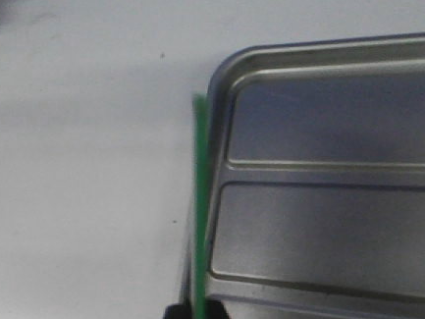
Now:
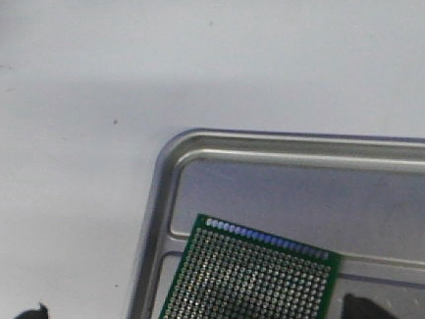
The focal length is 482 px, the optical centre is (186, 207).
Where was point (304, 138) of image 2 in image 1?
[374, 42]
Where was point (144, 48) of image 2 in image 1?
out of view
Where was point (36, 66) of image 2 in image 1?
[79, 10]
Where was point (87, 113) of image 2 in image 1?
[133, 50]
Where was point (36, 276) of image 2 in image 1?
[92, 218]
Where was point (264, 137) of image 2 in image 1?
[327, 47]
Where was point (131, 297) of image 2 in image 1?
[190, 230]
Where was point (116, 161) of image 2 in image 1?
[166, 95]
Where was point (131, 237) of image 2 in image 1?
[186, 170]
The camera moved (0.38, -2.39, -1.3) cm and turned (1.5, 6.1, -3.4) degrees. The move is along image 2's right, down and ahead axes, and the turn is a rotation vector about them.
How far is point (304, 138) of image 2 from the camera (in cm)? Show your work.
In image 1: (374, 42)
Lens distortion: small
With the camera's turn undone = (374, 42) rotated by (-1.5, -6.1, 3.4) degrees = (324, 71)
Parallax in y = 71 - 138 = -67 px
Pixels from centre = 71 - 207 = -136 px
Depth = (focal length * move down - pixels from centre * move ahead) / parallax = (482 * (-2.39) - (-136) * (-1.3)) / (-67) = (-1151.98 - 176.8) / (-67) = -1328.78 / (-67) = 19.8 cm
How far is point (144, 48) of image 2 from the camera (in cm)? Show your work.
In image 1: out of view, so can't triangulate
Depth ≈ 25.1 cm
